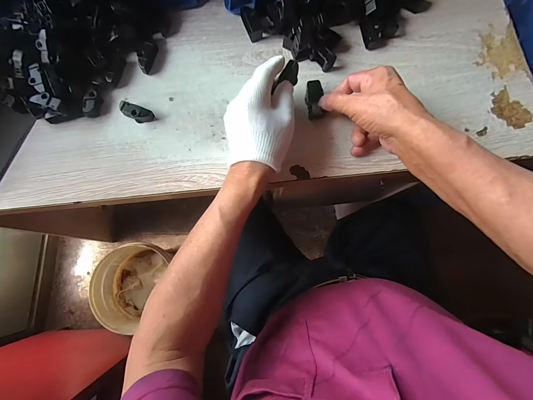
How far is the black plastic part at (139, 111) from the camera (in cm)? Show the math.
Opposite edges: (119, 105), (154, 119)
Physical span ~ 5.3 cm
Span in pixels = sqrt((154 - 119)**2 + (119 - 105)**2) = 38 px
Focal length ~ 280 px
Distance = focal length * physical span / span in pixels = 280 * 5.3 / 38 = 39.1 cm
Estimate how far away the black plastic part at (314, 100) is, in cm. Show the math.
Opposite edges: (312, 80), (316, 119)
Physical span ~ 5.4 cm
Span in pixels = sqrt((316 - 312)**2 + (119 - 80)**2) = 39 px
Distance = focal length * physical span / span in pixels = 280 * 5.4 / 39 = 38.8 cm
